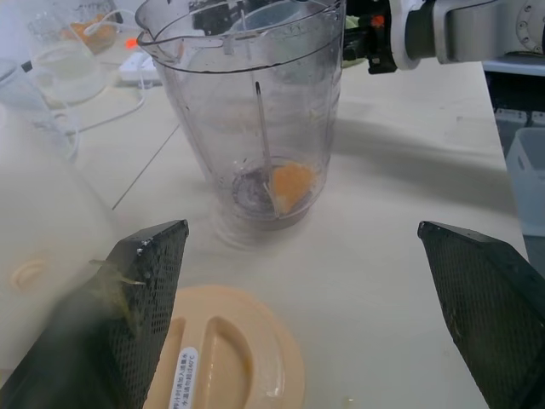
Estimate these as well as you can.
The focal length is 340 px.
Depth comparison of pixel column 53, row 48 and pixel column 144, row 385: the farther is pixel column 53, row 48.
Depth comparison of pixel column 22, row 341 and pixel column 82, row 110: the farther is pixel column 82, row 110.
Depth comparison of pixel column 115, row 99 and pixel column 266, row 327: the farther is pixel column 115, row 99.
